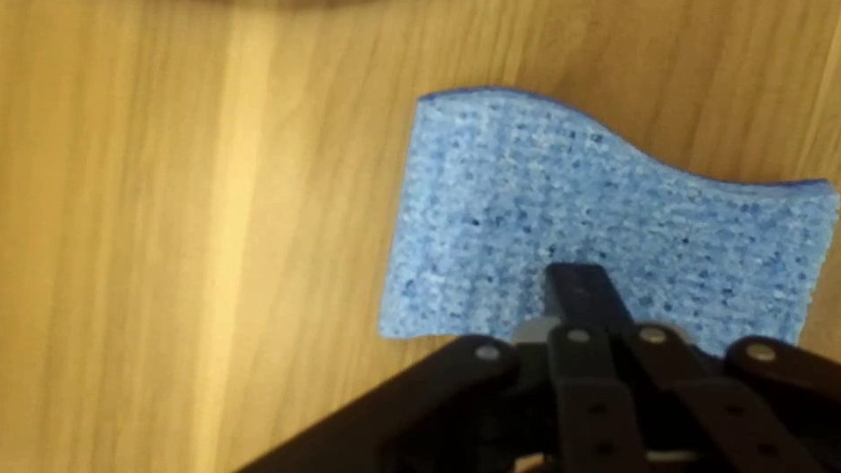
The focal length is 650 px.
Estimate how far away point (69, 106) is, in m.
0.19
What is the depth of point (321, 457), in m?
0.09
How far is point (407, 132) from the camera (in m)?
0.18
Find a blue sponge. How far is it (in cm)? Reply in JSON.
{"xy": [531, 191], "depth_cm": 17.6}
